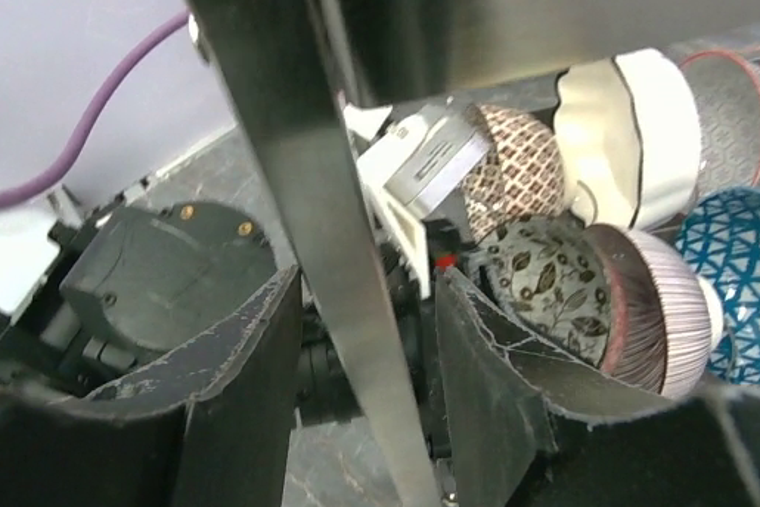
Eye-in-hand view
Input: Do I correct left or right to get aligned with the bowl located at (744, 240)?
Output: right
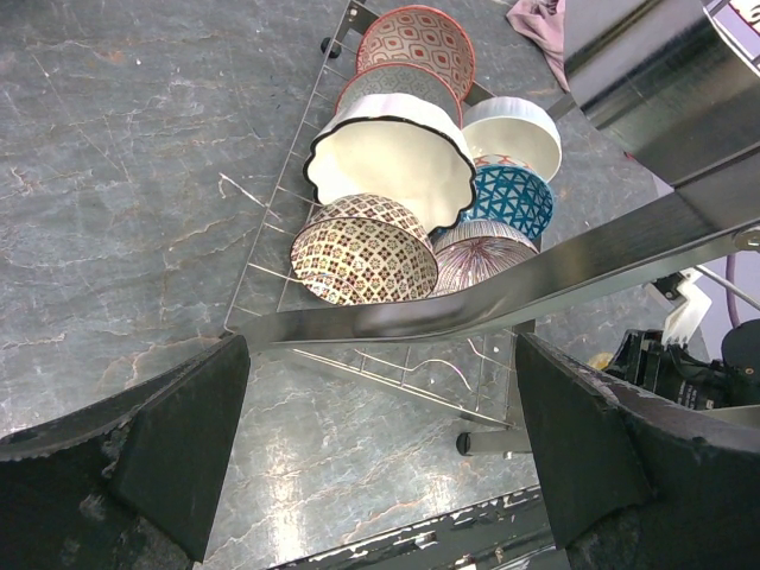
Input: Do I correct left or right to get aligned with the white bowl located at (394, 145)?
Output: right
